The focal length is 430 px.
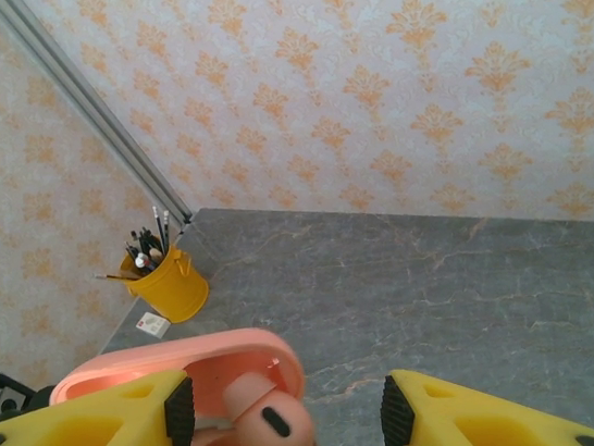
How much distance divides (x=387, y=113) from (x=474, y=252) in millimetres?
213

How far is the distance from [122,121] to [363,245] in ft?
1.62

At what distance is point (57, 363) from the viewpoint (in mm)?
725

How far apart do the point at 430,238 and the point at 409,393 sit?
0.55 metres

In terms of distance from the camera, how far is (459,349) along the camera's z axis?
48.0 cm

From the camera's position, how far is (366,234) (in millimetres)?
657

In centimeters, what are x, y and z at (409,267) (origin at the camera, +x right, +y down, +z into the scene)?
(15.3, 6.0, 58.4)

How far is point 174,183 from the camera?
0.86m

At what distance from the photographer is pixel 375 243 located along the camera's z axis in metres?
0.64

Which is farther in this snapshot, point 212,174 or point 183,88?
point 212,174

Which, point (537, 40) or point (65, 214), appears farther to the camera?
point (65, 214)

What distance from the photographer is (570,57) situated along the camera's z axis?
400 millimetres

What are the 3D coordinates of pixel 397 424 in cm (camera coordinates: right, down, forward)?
(2.0, 3.9, 8.2)

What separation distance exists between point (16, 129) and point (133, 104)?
183 mm

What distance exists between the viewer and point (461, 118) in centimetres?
49.1

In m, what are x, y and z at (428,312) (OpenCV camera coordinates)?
(0.162, 0.111, 0.527)

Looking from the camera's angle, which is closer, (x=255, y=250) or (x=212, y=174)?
(x=255, y=250)

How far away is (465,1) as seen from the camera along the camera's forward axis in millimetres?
400

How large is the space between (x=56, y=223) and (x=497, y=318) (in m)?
0.69

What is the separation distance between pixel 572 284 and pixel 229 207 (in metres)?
0.59

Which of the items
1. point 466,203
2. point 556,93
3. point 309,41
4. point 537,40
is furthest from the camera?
point 466,203

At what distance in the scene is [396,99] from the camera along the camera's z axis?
508 millimetres

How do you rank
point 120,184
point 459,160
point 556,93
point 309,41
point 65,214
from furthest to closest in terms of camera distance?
point 120,184 > point 65,214 > point 459,160 > point 309,41 > point 556,93
